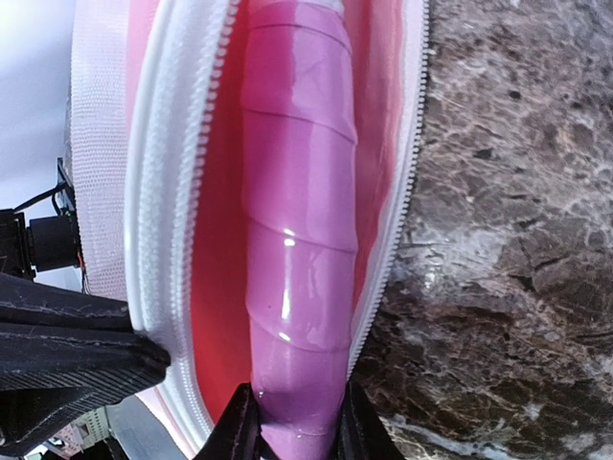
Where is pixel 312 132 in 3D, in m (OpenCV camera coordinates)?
(0.003, -0.019, 0.063)

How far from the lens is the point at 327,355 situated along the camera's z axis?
7.2cm

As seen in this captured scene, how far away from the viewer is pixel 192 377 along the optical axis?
0.067 metres

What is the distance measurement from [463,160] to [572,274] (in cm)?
4.1

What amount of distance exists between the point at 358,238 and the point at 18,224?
35.8 centimetres

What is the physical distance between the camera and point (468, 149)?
74 millimetres

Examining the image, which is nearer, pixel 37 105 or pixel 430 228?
pixel 430 228

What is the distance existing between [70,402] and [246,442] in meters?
0.043

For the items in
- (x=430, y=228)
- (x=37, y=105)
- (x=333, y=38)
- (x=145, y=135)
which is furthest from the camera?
(x=37, y=105)

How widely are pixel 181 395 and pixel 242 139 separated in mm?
63

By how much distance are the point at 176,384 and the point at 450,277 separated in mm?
75

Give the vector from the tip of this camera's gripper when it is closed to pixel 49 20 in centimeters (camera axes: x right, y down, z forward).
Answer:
(-36.0, -35.6, 21.8)

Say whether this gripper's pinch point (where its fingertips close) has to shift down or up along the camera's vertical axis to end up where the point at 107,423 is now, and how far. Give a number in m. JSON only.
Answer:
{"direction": "down", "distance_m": 0.336}

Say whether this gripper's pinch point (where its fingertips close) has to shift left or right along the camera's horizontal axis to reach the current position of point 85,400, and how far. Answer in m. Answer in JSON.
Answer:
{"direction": "left", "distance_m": 0.047}

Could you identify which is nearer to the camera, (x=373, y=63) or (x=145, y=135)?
(x=145, y=135)

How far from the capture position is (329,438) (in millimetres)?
76

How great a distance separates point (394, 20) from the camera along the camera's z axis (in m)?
0.075

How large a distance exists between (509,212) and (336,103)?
0.049m

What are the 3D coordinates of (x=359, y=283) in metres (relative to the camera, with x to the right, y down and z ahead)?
(0.018, 0.015, 0.093)

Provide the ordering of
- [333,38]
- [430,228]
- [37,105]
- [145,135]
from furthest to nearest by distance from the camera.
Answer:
[37,105] > [430,228] > [333,38] > [145,135]

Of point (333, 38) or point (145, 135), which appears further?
point (333, 38)

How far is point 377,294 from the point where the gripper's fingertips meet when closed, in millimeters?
40

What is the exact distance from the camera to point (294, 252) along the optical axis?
2.64 inches

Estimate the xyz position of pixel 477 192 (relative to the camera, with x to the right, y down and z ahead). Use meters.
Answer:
(0.045, -0.010, 0.074)

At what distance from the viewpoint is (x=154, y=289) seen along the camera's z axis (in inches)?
1.98

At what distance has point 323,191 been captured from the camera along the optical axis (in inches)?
2.60

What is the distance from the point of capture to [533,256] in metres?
0.066
